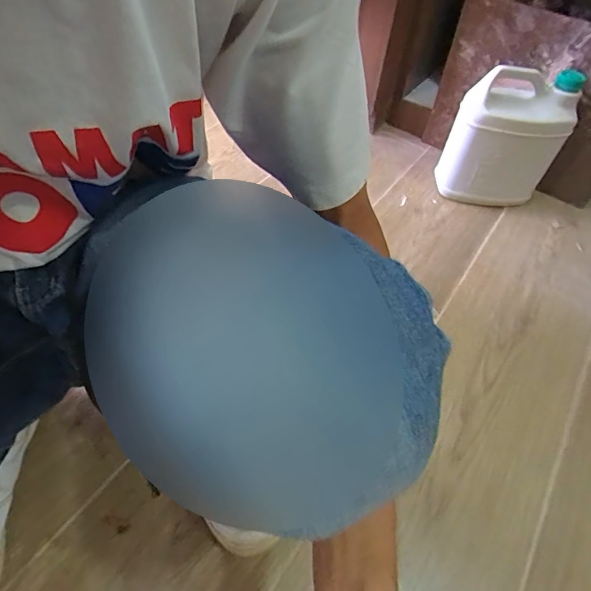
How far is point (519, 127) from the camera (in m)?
0.751
